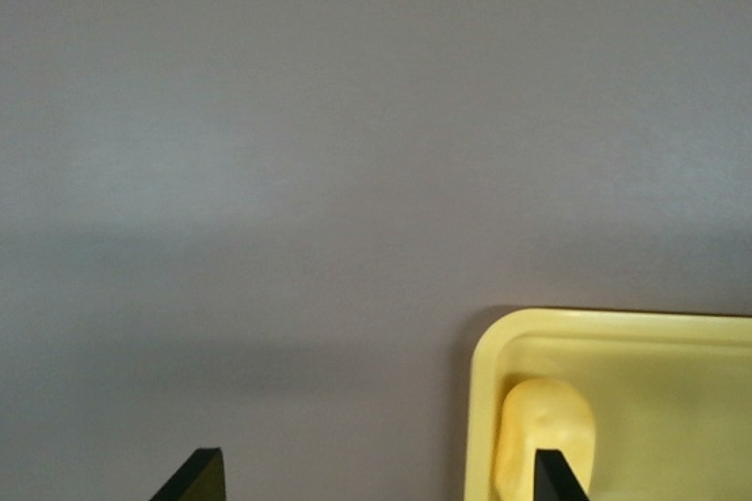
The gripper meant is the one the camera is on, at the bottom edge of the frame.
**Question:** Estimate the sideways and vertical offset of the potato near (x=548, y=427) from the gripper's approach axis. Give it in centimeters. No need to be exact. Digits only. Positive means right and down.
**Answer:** 9, 4

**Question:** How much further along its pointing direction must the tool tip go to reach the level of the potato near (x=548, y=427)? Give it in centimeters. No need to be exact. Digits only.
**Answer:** 15

